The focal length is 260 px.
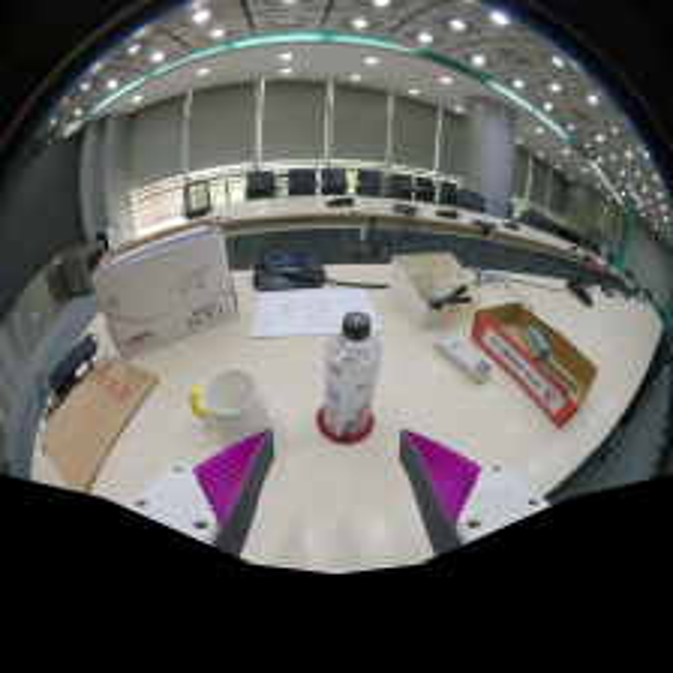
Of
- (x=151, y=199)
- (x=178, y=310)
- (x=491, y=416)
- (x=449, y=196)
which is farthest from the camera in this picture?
(x=449, y=196)

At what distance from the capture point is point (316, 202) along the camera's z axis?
2.06m

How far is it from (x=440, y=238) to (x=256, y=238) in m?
1.66

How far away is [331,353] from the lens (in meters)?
0.29

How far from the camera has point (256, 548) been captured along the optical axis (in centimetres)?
22.5

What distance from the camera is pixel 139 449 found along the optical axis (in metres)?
0.30

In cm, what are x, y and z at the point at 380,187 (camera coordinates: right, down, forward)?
(78.9, -277.6, 435.2)

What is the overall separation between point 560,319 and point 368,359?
91.0 cm

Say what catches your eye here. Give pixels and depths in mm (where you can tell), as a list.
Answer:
- yellow-rimmed cup (226, 395): 370 mm
- water bottle (353, 377)
- pale counter (331, 512): 278 mm

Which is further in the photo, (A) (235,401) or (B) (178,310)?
(B) (178,310)

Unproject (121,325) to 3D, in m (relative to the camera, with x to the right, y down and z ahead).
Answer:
(-0.465, -0.020, 0.417)

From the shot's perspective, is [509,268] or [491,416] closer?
[491,416]

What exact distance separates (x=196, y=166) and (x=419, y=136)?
4658 millimetres

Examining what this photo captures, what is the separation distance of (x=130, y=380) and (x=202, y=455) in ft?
0.87

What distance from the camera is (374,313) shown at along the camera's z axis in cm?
64.9

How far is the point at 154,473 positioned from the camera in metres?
0.28

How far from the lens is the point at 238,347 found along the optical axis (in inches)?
20.77

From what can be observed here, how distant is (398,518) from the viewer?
10.62 inches
